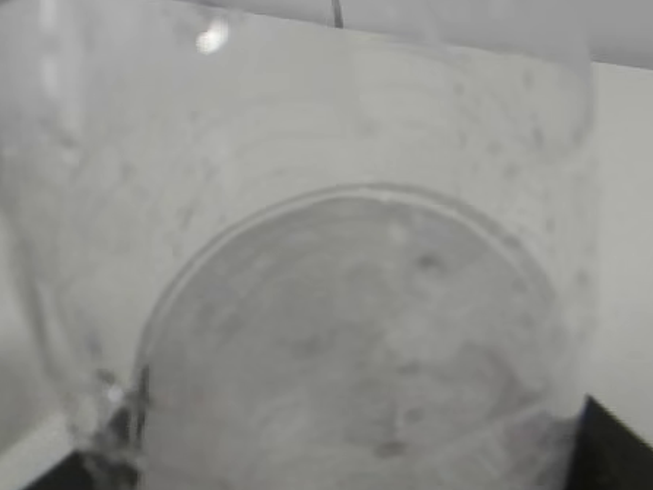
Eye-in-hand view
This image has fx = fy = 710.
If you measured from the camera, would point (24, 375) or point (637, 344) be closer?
Point (637, 344).

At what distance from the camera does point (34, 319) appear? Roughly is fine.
33 centimetres.

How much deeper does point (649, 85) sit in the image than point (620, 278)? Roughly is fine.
13 centimetres.

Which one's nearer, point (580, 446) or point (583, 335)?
Point (580, 446).

